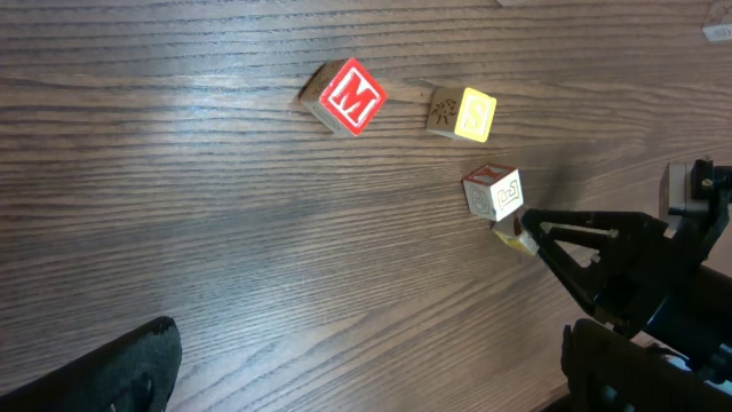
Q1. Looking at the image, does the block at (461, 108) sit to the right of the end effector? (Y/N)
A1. Y

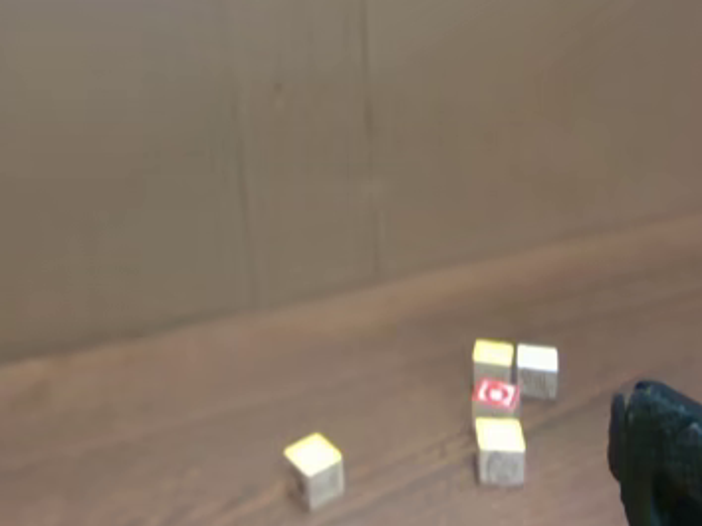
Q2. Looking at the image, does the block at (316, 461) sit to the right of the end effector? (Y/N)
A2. Y

